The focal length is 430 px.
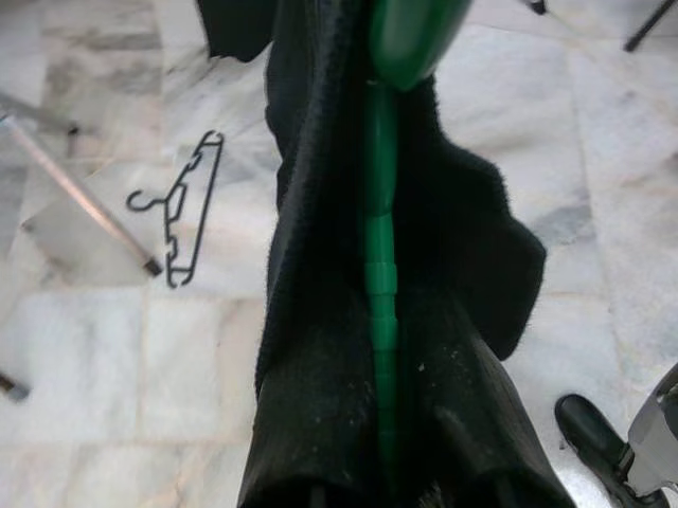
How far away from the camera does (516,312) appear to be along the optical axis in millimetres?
109

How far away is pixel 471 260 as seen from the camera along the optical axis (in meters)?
0.098

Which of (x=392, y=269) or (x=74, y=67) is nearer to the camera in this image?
(x=392, y=269)

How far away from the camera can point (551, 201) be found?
2.728ft

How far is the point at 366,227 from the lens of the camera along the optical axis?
0.074 m

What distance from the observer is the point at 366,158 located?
7.1 cm

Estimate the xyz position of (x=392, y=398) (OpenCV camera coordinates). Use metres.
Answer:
(0.009, 0.022, 0.067)

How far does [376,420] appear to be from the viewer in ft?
0.192

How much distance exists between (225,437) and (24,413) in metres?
0.372

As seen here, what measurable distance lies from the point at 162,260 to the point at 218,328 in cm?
18.7

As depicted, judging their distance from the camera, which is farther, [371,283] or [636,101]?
[636,101]

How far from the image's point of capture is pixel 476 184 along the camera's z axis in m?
0.085

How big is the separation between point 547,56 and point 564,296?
0.581m

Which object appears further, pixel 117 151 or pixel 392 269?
pixel 117 151

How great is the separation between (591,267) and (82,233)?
1003 millimetres

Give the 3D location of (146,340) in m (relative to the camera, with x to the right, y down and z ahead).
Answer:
(-0.354, 0.155, 0.791)

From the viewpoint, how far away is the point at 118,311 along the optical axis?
81.5 centimetres

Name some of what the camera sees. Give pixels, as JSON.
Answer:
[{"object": "green hanger", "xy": [381, 265]}]
